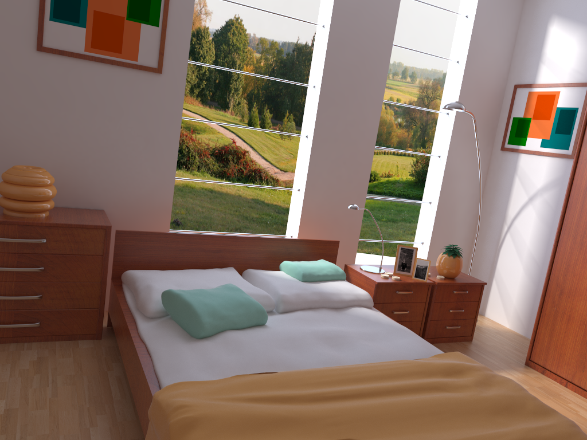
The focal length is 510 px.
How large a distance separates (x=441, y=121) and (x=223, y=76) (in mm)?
2299

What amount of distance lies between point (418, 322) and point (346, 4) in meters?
2.12

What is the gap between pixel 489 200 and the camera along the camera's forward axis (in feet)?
13.6

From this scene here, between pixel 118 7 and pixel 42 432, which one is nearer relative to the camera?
pixel 42 432

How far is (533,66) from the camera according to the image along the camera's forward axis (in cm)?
385

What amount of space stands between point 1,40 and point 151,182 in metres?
1.04

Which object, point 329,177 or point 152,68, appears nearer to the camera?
point 152,68

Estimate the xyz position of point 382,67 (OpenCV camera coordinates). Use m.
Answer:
(0.62, -1.06, 3.54)

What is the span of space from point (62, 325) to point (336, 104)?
2154 millimetres

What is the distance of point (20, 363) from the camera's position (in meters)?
2.33

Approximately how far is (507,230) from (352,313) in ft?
6.17

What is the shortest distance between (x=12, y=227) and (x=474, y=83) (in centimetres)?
330

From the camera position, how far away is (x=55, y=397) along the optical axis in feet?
6.93

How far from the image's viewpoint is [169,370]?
185 cm

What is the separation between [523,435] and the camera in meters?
1.72

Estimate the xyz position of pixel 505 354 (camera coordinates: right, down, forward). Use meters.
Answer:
(1.40, 0.89, 3.35)

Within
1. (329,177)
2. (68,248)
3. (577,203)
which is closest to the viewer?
(68,248)

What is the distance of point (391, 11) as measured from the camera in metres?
3.48

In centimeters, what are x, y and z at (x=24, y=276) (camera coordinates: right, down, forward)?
(-131, 27, 247)

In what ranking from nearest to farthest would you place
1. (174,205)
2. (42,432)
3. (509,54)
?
(42,432) → (509,54) → (174,205)

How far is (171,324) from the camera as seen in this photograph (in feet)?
7.30

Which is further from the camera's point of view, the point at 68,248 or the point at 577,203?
the point at 577,203

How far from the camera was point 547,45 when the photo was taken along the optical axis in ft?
12.3
